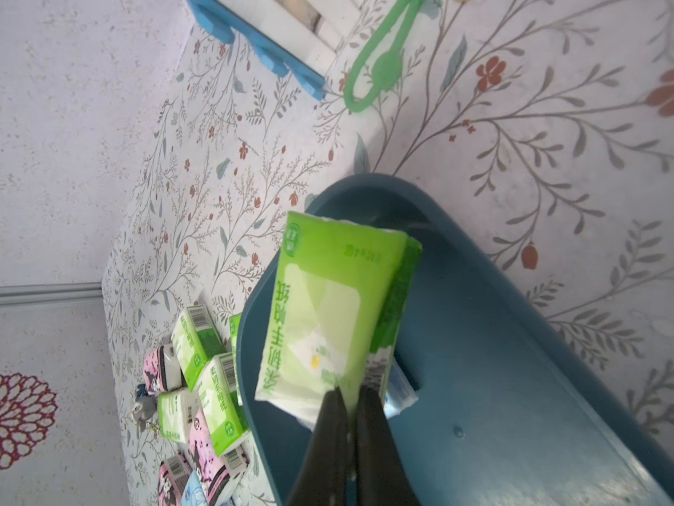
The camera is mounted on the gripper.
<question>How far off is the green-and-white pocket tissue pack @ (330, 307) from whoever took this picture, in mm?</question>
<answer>It's about 107 mm away.</answer>
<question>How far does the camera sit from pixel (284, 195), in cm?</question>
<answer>I'd estimate 26.1 cm.</answer>
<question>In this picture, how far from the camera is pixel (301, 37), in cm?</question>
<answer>It's roughly 19.7 cm from the lens.</answer>
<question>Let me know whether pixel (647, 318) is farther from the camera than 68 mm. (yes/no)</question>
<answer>yes</answer>
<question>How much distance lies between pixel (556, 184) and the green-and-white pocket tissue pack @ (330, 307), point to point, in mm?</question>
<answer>Close to 118 mm.</answer>
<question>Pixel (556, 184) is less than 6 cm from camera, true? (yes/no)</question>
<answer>no</answer>
